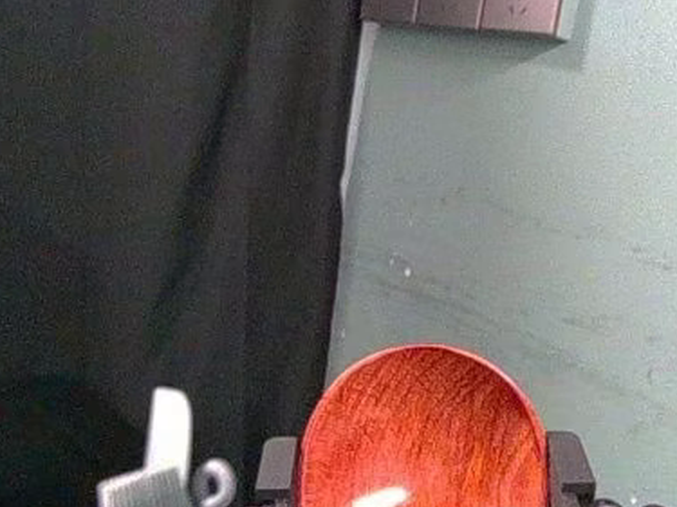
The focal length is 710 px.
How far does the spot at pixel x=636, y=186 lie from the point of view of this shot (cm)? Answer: about 67.5 centimeters
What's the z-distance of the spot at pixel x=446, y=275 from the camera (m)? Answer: about 0.840 meters
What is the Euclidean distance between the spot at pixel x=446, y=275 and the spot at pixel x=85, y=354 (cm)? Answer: about 44.3 centimeters
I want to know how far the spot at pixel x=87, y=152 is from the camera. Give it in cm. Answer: about 79.0 centimeters
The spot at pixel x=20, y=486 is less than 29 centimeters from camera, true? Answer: no
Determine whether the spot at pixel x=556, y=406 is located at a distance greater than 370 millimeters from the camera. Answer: yes
